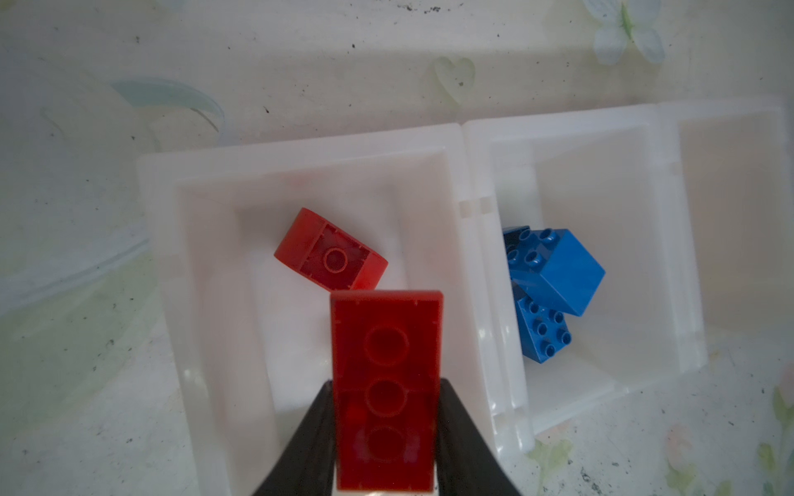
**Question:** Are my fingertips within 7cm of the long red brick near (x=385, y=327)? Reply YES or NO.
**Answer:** YES

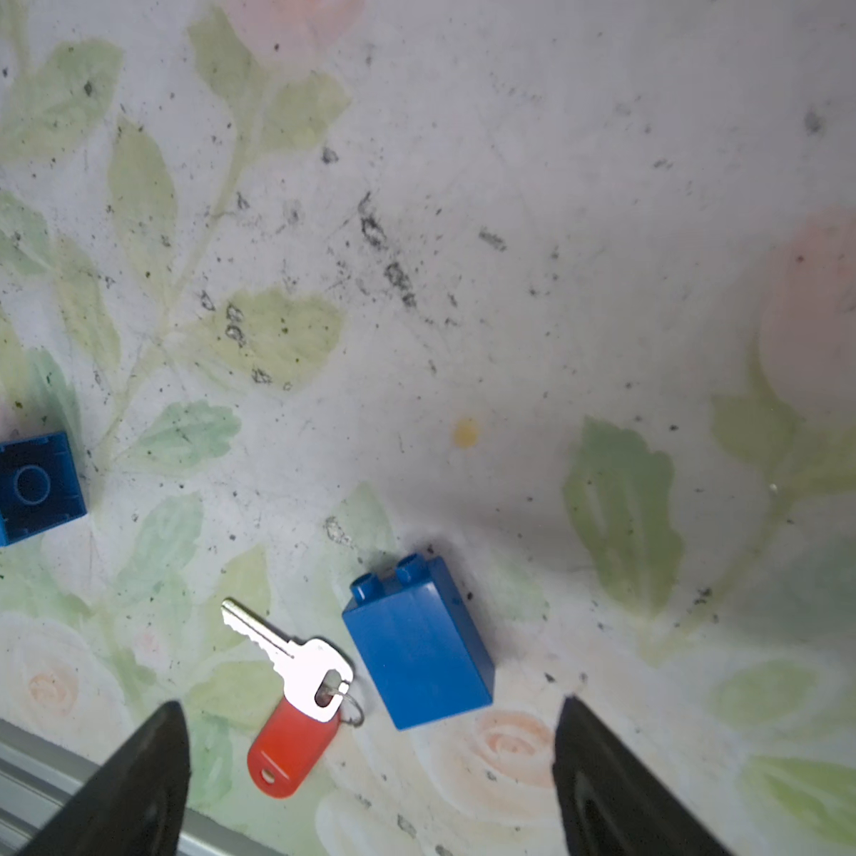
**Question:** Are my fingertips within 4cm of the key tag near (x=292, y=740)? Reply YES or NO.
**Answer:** NO

